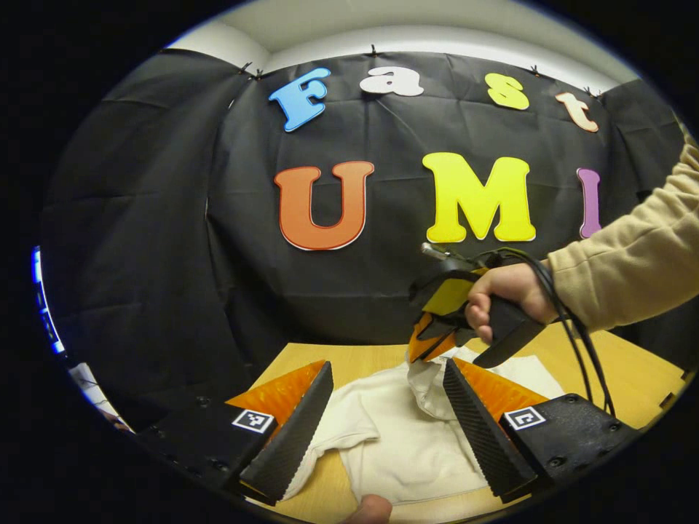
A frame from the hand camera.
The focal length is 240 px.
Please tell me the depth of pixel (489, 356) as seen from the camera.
0.159 m
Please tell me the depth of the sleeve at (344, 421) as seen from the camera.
0.314 m
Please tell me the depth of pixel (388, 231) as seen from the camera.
0.632 m
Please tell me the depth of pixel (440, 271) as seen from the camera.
0.194 m
